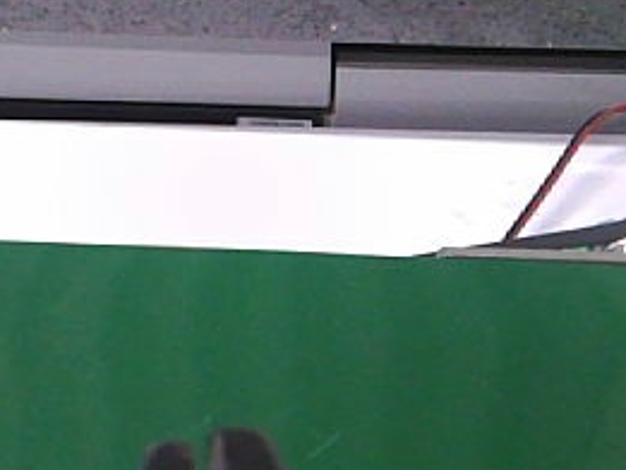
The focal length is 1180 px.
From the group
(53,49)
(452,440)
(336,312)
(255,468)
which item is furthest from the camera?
(53,49)

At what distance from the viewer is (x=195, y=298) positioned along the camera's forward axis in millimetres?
399

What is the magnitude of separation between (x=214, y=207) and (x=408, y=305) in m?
0.176

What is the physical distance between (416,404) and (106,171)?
0.855ft

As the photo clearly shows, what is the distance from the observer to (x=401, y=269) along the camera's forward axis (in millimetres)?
413

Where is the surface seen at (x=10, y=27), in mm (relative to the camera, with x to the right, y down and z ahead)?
(-146, -101, 560)

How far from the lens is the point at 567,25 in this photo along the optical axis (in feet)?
1.816

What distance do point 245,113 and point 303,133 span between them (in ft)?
0.114

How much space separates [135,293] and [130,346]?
1.00 inches

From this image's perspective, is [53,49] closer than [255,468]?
No

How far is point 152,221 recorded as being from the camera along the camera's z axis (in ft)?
1.782

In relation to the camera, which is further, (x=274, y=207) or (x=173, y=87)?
(x=173, y=87)

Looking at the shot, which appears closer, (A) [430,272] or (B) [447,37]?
(A) [430,272]

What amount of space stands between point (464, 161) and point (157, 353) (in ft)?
0.827

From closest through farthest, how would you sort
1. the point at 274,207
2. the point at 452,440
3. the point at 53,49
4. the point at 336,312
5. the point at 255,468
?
the point at 255,468 → the point at 452,440 → the point at 336,312 → the point at 274,207 → the point at 53,49

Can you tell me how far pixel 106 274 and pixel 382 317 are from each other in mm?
96

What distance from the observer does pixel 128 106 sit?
0.614 metres

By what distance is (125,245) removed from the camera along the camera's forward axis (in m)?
0.419

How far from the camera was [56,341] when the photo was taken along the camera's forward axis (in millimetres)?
380

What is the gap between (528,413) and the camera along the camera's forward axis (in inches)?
14.24

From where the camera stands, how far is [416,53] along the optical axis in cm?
59.6

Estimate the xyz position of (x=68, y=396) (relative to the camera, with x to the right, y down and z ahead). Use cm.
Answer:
(-7.6, 5.0, 36.2)

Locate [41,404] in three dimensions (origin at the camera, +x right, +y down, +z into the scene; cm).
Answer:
(-8.4, 5.2, 36.0)
